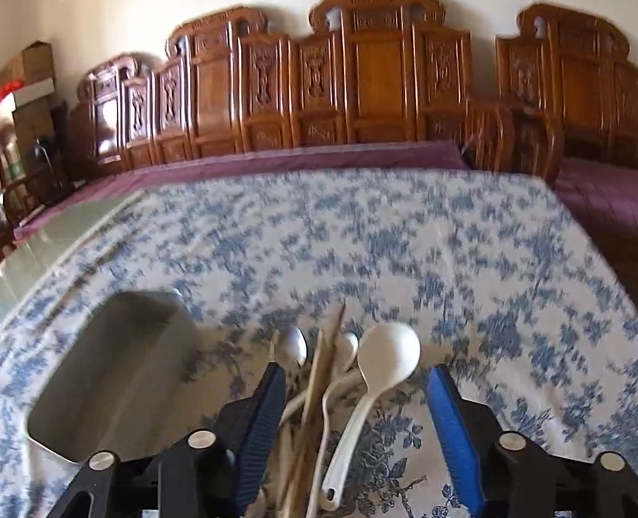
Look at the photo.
(1) How much farther from the camera is the spot at column 335, row 155 than the spot at column 137, row 294? Answer in m. No need to be exact.
Solution: About 0.86 m
(2) How much farther from the camera is the spot at column 319, row 149 than the spot at column 391, row 407? Answer in m. No need to be exact.
Solution: About 1.05 m
(3) How much farther from the camera is the spot at column 477, row 82 than the spot at column 555, row 420? Answer in m. No need to be exact.
Solution: About 0.93 m
(4) how far away is the spot at column 185, row 79 from the camera in this shot
Answer in m. No need to be exact.
Solution: About 1.39 m
